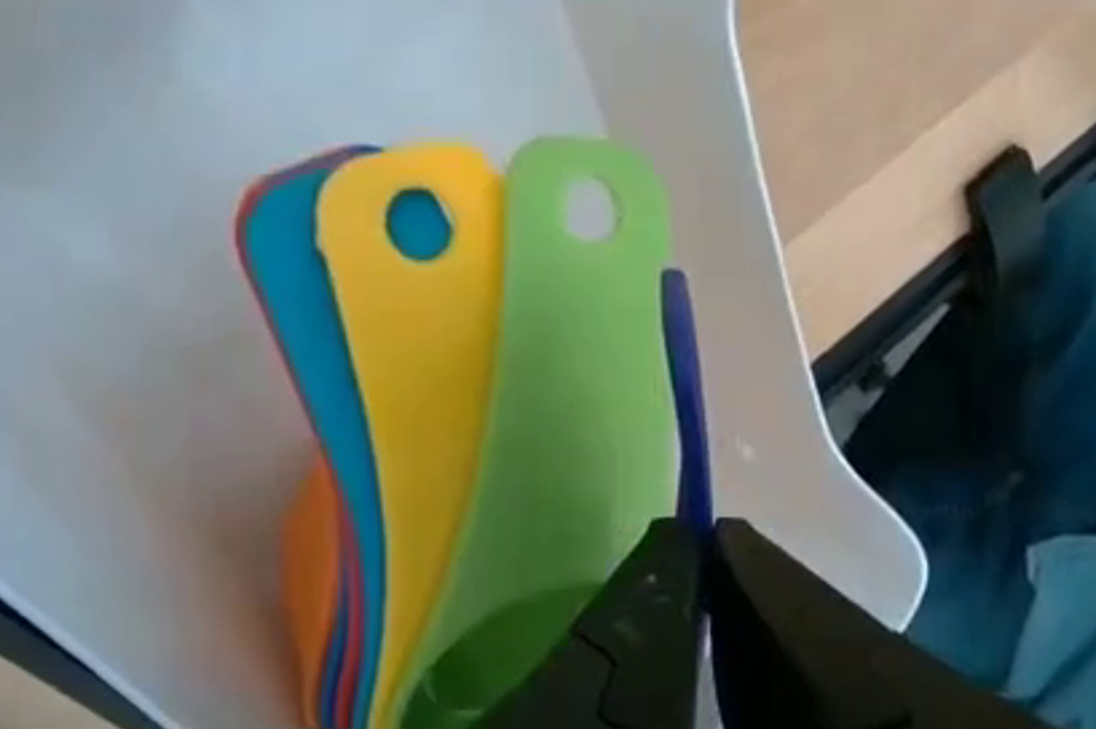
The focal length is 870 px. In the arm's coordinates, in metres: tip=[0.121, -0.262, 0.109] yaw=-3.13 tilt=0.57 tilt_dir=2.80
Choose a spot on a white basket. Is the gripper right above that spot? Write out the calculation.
White basket: pixel (30, 105)
Going straight down, the gripper lands at: (388, 256)
Gap right in the picture: about -0.061 m
Gap up in the picture: about 0.041 m
Picture right, in the arm's axes = (cos(yaw), sin(yaw)) = (cos(-3.13), sin(-3.13)) = (-1.000, -0.012)
Picture up, in the arm's axes = (-sin(yaw), cos(yaw)) = (0.012, -1.000)
Move = gap right * picture right + gap up * picture up = -0.061 * (-1.000, -0.012) + 0.041 * (0.012, -1.000) = (0.061, -0.040) m
New position = tip + move = (0.121, -0.262) + (0.061, -0.040) = (0.182, -0.302) m
Distance to move = sqrt(0.061^2 + (-0.040)^2) = 0.073 m
Lined up (within 0.02 m)? 0.073 >= 0.02, so no
